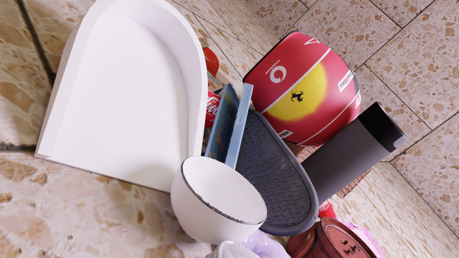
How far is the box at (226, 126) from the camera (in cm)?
53.2
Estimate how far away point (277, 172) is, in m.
0.505
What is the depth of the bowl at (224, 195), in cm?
38.1
